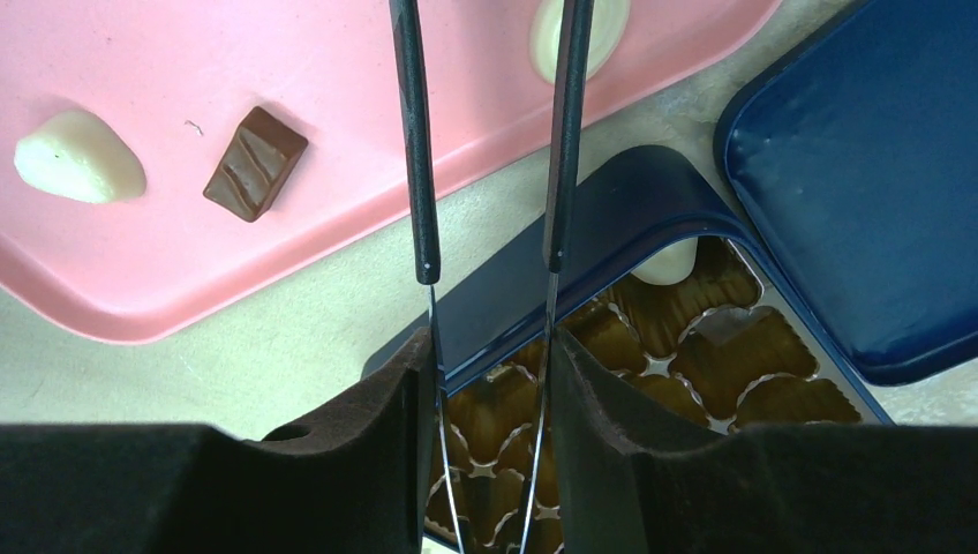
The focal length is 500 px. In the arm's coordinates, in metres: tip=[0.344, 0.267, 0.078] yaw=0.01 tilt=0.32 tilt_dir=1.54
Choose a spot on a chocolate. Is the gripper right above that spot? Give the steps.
Chocolate: at (266, 147)
Going straight down, the gripper lands at: (492, 235)
Offset right in the picture ≈ -0.074 m
Offset up in the picture ≈ 0.044 m
Picture right, in the arm's axes = (cos(yaw), sin(yaw)) = (cos(0.01), sin(0.01)) = (1.000, 0.010)
Picture up, in the arm's axes = (-sin(yaw), cos(yaw)) = (-0.010, 1.000)
Move = offset right * picture right + offset up * picture up = -0.074 * (1.000, 0.010) + 0.044 * (-0.010, 1.000) = (-0.074, 0.043) m
Goal = tip + move = (0.344, 0.267) + (-0.074, 0.043) = (0.270, 0.310) m
Length of the move = sqrt((-0.074)^2 + 0.043^2) = 0.086 m
Lined up (within 0.02 m)? 0.086 >= 0.02, so no
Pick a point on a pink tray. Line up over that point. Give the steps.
Pink tray: at (127, 268)
Going straight down, the gripper lands at: (492, 235)
Offset right in the picture ≈ -0.152 m
Offset up in the picture ≈ -0.012 m
Picture right, in the arm's axes = (cos(yaw), sin(yaw)) = (cos(0.01), sin(0.01)) = (1.000, 0.010)
Picture up, in the arm's axes = (-sin(yaw), cos(yaw)) = (-0.010, 1.000)
Move = offset right * picture right + offset up * picture up = -0.152 * (1.000, 0.010) + (-0.012) * (-0.010, 1.000) = (-0.152, -0.014) m
Goal = tip + move = (0.344, 0.267) + (-0.152, -0.014) = (0.192, 0.253) m
Length of the move = sqrt((-0.152)^2 + (-0.014)^2) = 0.153 m
Lined up to begin with (within 0.02 m)? 0.153 >= 0.02, so no
